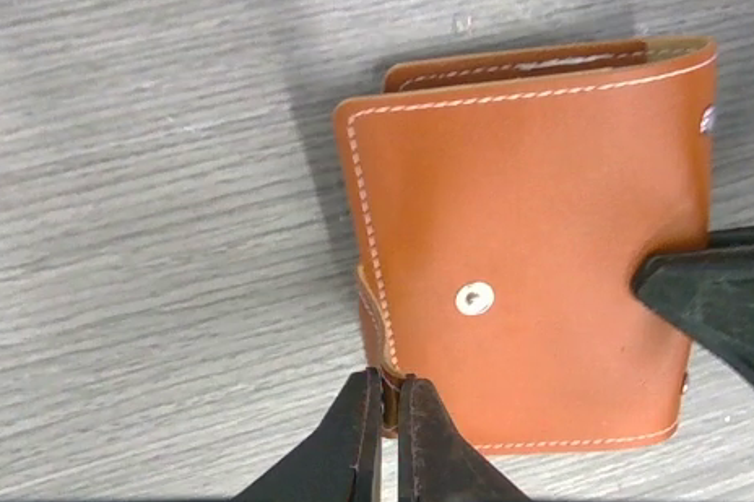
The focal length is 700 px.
For a two-finger grasp, how wide is the card holder?
Answer:
82 mm
Tell me the distance from the camera to the card holder.
Answer:
161 mm
